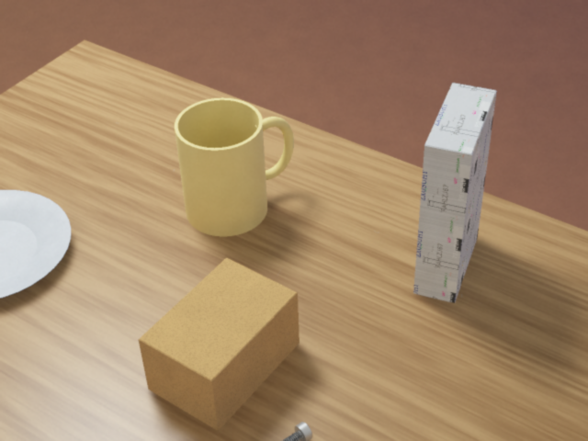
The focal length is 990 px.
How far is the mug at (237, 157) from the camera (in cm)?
96.0
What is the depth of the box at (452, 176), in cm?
88.4
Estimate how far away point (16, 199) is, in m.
1.00
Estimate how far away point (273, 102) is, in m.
2.39
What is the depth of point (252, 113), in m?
0.95
